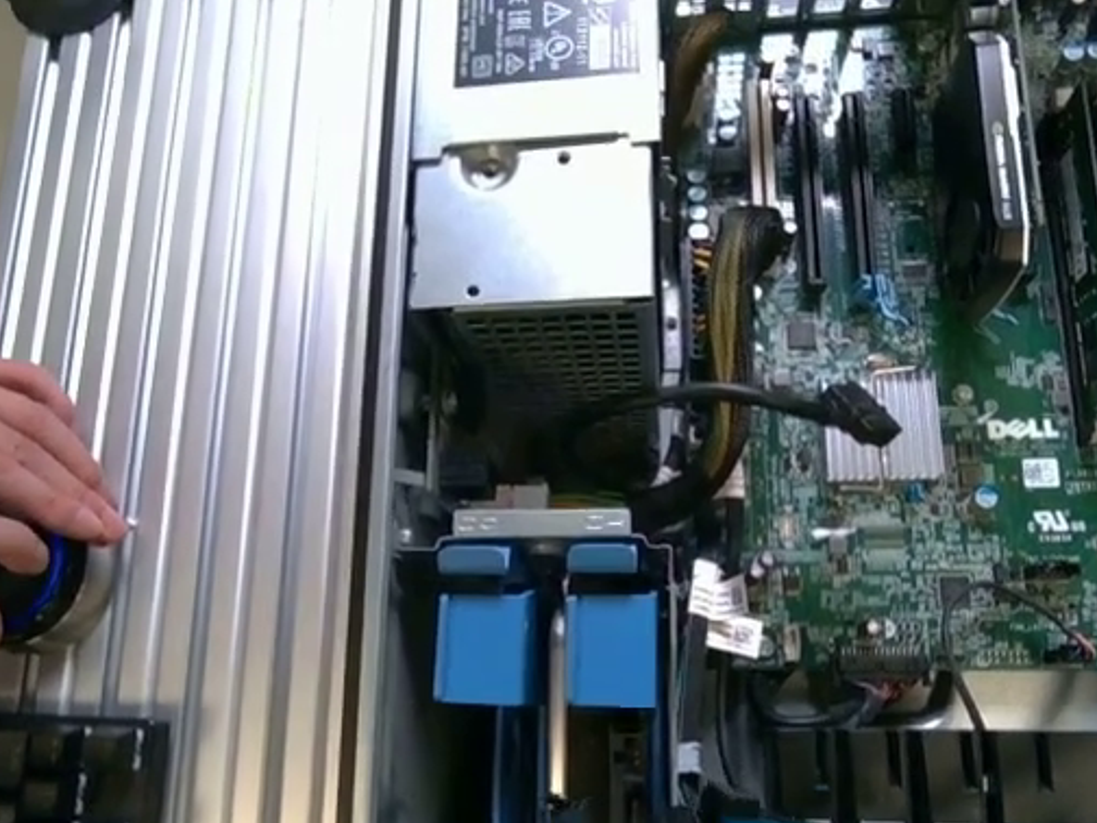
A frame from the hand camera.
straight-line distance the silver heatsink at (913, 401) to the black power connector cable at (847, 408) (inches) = 3
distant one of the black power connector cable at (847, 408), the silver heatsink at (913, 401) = silver heatsink
